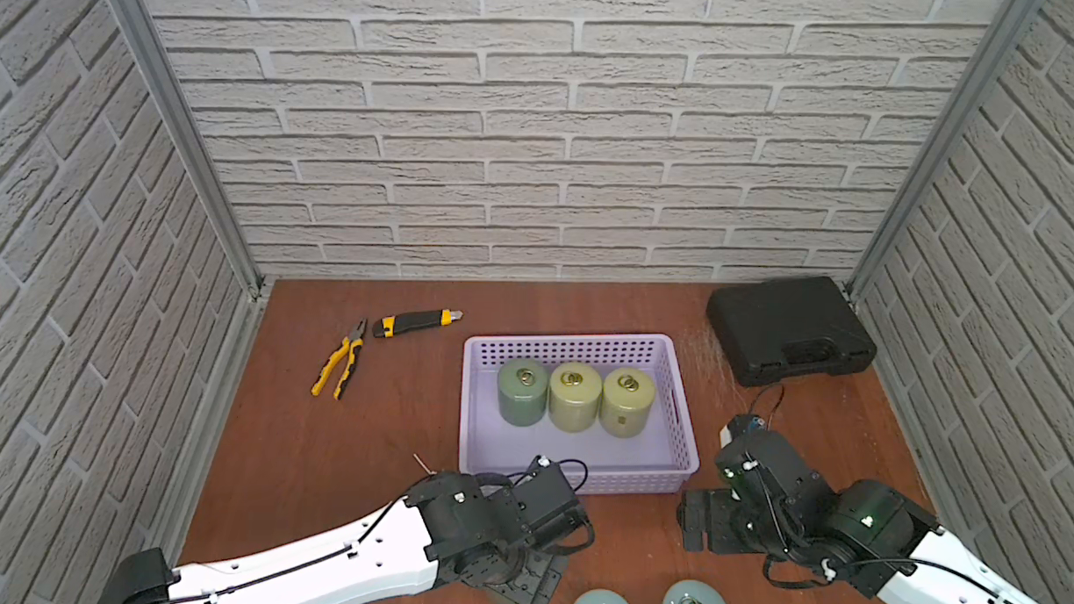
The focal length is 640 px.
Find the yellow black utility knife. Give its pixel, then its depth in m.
(389, 327), 1.138 m
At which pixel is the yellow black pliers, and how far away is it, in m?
(354, 342), 1.117 m
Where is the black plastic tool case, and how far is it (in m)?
(767, 333), 1.073 m
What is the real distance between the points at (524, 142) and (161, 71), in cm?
54.1
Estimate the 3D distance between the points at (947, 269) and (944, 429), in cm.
25.7
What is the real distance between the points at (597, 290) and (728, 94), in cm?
41.2
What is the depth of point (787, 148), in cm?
104.5
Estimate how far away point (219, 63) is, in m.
0.934
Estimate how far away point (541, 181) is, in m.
1.092
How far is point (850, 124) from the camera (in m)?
1.007
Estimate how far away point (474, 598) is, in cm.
86.0
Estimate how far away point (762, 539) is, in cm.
61.5
